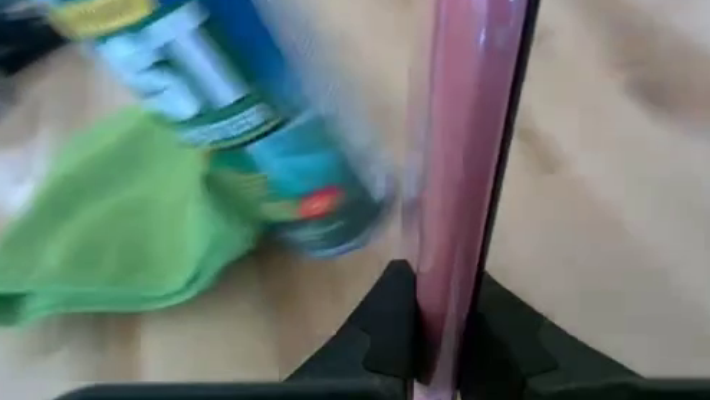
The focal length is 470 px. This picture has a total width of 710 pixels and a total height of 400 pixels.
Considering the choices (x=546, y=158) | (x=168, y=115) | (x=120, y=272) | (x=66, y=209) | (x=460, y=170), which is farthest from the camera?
(x=66, y=209)

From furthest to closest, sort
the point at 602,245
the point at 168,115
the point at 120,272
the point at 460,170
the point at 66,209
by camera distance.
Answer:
1. the point at 66,209
2. the point at 120,272
3. the point at 602,245
4. the point at 168,115
5. the point at 460,170

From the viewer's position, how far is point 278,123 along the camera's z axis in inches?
6.17

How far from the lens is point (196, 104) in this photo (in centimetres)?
14.5

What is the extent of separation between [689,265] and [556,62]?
126 mm

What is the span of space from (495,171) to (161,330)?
223 millimetres

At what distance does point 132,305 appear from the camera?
22.2 cm

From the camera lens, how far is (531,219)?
0.20 metres

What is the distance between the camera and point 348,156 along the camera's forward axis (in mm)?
187

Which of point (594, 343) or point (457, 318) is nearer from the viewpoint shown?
point (457, 318)

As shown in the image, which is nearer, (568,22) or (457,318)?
(457,318)

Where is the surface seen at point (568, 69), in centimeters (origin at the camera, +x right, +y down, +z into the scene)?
(11.1, -6.8, 23.6)

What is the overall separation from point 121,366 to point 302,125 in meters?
0.16

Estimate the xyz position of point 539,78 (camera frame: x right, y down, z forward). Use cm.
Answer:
(9.7, -6.4, 24.0)

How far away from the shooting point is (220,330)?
0.743 feet

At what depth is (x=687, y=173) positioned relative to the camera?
0.597ft

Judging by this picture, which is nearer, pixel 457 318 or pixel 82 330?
pixel 457 318

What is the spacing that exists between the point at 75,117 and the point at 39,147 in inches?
1.42

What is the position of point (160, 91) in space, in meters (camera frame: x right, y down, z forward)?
(-0.057, -0.032, 0.142)

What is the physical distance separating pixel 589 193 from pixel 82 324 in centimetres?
26.7

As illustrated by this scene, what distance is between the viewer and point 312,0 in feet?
1.21

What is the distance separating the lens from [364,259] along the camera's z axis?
0.22 meters

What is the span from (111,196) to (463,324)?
25.9cm
